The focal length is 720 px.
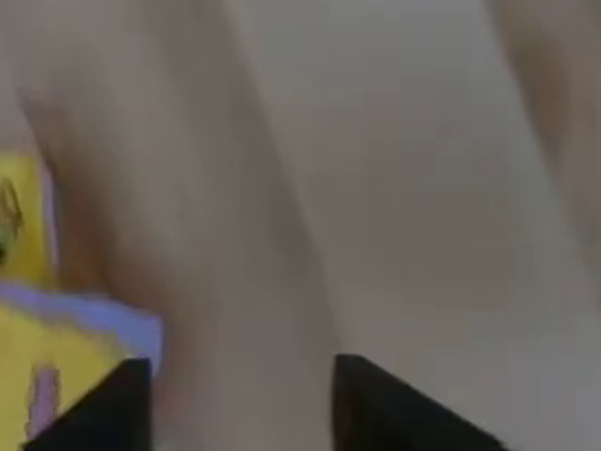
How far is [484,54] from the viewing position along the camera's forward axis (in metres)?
0.13

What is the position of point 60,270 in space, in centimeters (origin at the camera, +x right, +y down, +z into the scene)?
(-5.1, 1.0, 14.7)

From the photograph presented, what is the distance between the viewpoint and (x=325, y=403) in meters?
0.15

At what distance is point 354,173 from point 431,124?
0.051ft

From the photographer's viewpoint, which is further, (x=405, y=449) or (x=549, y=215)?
(x=549, y=215)

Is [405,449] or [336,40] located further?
[336,40]

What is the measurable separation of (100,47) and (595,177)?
9.2cm

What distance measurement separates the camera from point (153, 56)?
0.14m

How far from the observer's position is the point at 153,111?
5.60 inches

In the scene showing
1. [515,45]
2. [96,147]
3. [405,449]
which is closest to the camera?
[405,449]

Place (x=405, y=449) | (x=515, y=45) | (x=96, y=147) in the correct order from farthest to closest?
(x=96, y=147)
(x=515, y=45)
(x=405, y=449)

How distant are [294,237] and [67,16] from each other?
2.53 inches

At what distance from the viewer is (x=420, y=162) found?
13.2 centimetres

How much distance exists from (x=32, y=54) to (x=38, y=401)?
0.07 meters

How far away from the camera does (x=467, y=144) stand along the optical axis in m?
0.13

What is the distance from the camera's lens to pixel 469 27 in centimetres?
12.6

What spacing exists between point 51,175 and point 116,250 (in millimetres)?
22

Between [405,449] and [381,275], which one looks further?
[381,275]

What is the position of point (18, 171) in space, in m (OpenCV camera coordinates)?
(-0.056, -0.011, 0.138)

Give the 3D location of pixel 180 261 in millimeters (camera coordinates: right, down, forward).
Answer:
(-25, 8, 148)

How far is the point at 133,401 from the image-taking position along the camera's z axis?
84 millimetres

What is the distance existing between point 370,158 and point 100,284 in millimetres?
64

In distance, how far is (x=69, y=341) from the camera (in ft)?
0.44
